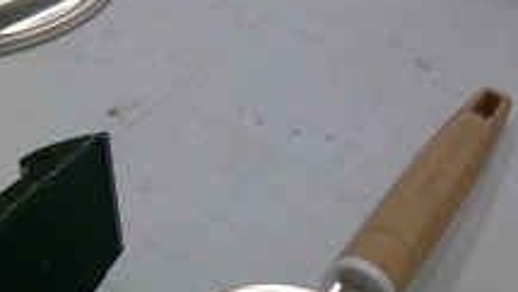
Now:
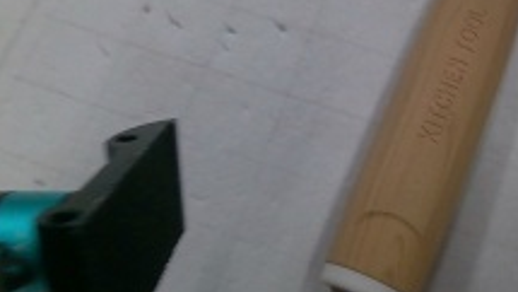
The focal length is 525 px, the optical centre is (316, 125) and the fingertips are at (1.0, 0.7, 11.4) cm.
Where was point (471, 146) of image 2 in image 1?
[448, 213]
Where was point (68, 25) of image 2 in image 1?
[189, 108]
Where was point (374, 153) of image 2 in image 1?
[383, 200]
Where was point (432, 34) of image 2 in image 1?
[429, 146]
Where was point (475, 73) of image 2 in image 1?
[455, 170]
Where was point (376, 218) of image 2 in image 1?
[380, 232]
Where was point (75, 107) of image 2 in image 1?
[182, 152]
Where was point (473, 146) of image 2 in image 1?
[450, 215]
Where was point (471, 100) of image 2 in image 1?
[450, 184]
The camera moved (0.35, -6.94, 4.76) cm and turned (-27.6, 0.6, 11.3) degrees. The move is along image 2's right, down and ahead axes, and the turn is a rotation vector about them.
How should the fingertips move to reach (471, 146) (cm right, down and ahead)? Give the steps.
Match in image 1: (448, 213)
Lens distortion: small
With the camera's turn undone = (448, 213) rotated by (27.6, -0.6, -11.3) degrees = (438, -74)
Disparity in y = -74 − 146 = -220 px
Pixels from centre = -74 − 125 = -199 px
Depth = (focal length × move down − pixels from centre × move ahead) ÷ disparity = (525 × (-6.94) − (-199) × 4.76) ÷ (-220) = (-3643.5 − (-947.24)) ÷ (-220) = -2696.26 ÷ (-220) = 12.3 cm
Right of the camera = (x − centre x) × depth ÷ focal length = (471 − 316) × 12.3 ÷ 525 = 3.6 cm
Down from the camera = (y − centre y) × depth ÷ focal length = (146 − 125) × 12.3 ÷ 525 = 0.5 cm
From the fingertips = (right, down, depth) − fingertips = (3.6, 0.5, 12.3) − (1.0, 0.7, 11.4) = (2.6, -0.2, 0.9) cm
Would closing now pinch that exact spot? maybe
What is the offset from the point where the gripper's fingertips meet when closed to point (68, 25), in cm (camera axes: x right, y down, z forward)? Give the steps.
Match in image 1: (189, 108)
Lens distortion: small
With the camera's turn undone = (189, 108) rotated by (27.6, -0.6, -11.3) degrees = (137, -138)
Disparity in y = -138 − 25 = -163 px
Pixels from centre = -138 − 125 = -263 px
Depth = (focal length × move down − pixels from centre × move ahead) ÷ disparity = (525 × (-6.94) − (-263) × 4.76) ÷ (-163) = (-3643.5 − (-1251.88)) ÷ (-163) = -2391.62 ÷ (-163) = 14.7 cm
Right of the camera = (x − centre x) × depth ÷ focal length = (68 − 316) × 14.7 ÷ 525 = -6.9 cm
Down from the camera = (y − centre y) × depth ÷ focal length = (25 − 125) × 14.7 ÷ 525 = -2.8 cm
From the fingertips = (right, down, depth) − fingertips = (-6.9, -2.8, 14.7) − (1.0, 0.7, 11.4) = (-7.9, -3.5, 3.3) cm
Would closing now pinch that exact spot? no
